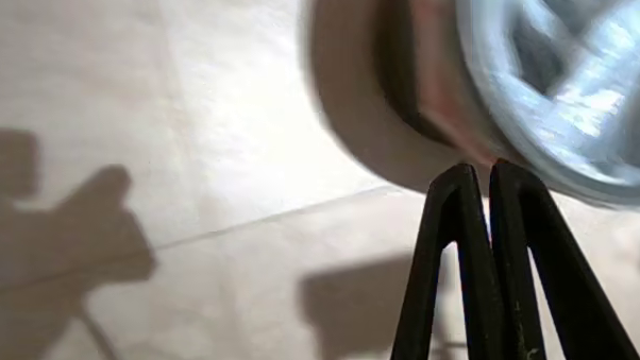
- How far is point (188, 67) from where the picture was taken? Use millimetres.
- 618 mm
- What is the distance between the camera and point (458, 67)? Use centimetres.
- 38.9 cm
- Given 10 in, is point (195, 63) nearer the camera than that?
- No
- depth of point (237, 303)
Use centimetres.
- 63.7 cm
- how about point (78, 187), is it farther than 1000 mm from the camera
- No
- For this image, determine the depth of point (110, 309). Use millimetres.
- 617 mm
